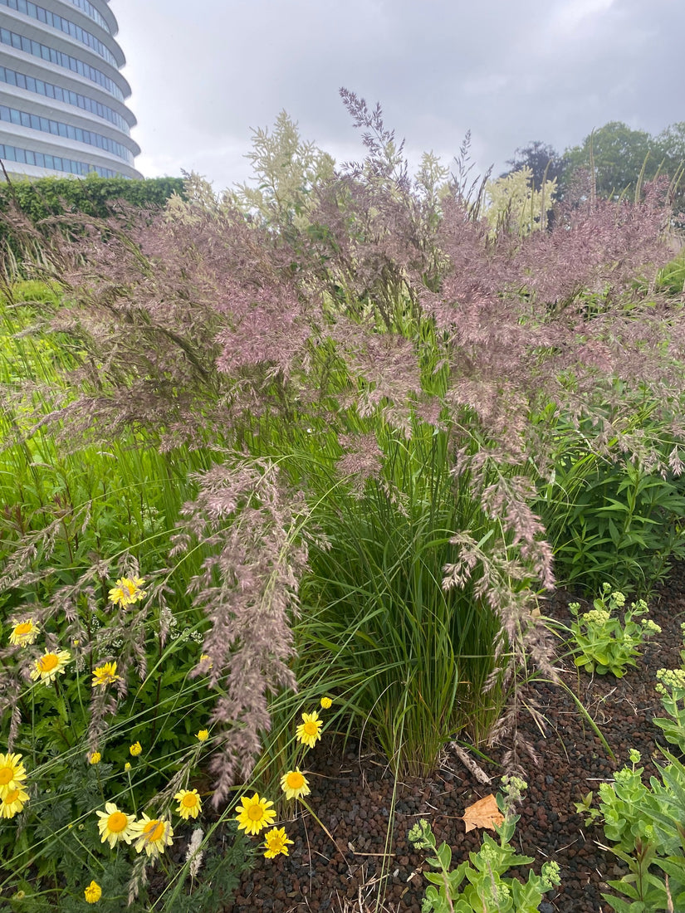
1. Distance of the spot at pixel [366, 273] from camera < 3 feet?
no
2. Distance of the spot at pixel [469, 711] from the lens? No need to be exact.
approx. 5 feet
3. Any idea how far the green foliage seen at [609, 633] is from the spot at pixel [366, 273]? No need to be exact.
approx. 4 feet
